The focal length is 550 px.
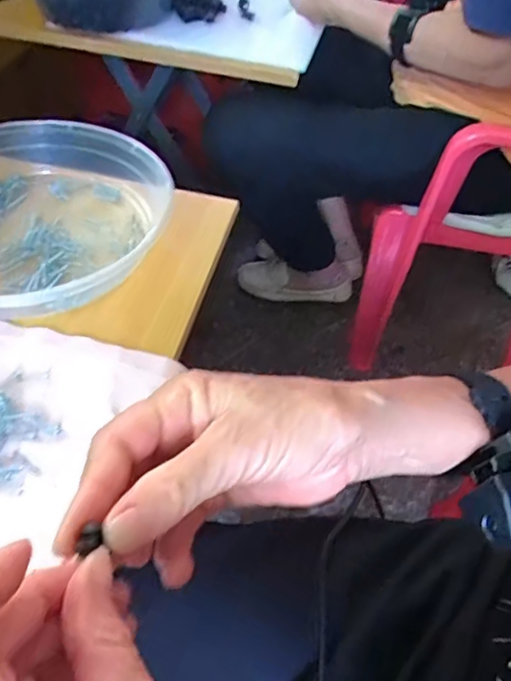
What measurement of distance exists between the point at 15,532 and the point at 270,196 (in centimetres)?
81.7

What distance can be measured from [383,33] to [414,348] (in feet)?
1.79

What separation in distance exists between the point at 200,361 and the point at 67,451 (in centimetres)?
74.2

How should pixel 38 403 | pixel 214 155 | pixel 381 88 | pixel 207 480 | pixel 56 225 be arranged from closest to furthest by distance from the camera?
1. pixel 207 480
2. pixel 38 403
3. pixel 56 225
4. pixel 381 88
5. pixel 214 155

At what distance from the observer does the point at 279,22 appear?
79.1 cm

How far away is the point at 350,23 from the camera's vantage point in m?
0.70

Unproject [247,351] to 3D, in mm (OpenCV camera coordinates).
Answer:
(-15, 21, 1073)

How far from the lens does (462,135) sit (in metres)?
0.67

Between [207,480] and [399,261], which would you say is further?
[399,261]

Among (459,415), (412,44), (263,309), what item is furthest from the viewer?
(263,309)

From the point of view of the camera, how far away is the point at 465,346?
3.395 ft

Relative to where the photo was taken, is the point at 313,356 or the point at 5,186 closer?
the point at 5,186

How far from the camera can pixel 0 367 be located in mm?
344

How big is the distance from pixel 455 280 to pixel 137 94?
2.390ft

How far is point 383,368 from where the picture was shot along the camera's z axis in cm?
104.0

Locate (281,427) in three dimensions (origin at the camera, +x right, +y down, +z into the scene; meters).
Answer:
(0.011, 0.036, 0.232)

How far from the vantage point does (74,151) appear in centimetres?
46.0

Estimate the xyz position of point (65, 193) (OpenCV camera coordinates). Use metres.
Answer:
(-0.154, -0.119, 0.449)

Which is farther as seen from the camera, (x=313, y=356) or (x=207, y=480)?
(x=313, y=356)

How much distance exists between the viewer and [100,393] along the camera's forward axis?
0.34 metres

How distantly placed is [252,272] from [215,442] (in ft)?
3.02

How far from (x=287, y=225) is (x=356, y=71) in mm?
316

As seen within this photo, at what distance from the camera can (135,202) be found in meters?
0.45
